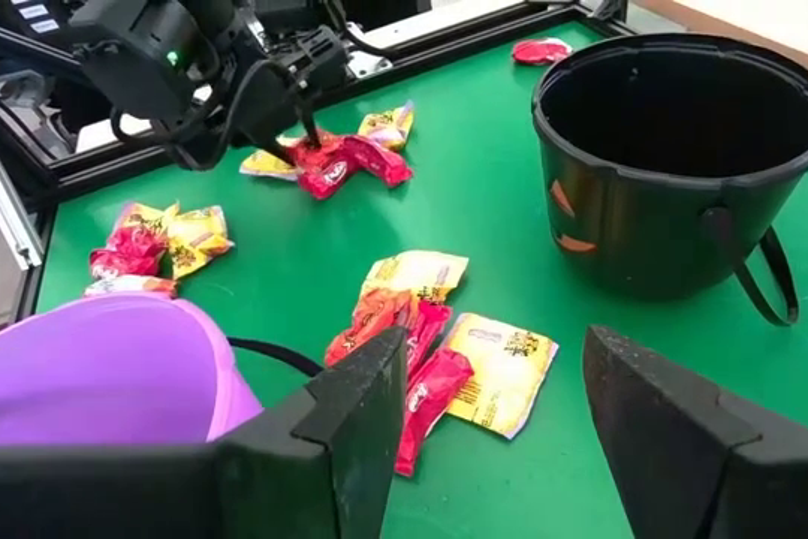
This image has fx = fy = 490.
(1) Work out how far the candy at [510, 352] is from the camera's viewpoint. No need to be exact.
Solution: 34 cm.
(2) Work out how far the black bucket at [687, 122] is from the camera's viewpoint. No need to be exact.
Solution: 39 cm.
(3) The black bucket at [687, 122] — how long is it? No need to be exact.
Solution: 20 cm.
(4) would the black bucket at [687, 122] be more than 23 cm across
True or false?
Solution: False.
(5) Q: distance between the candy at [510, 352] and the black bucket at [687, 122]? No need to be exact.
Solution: 23 cm.
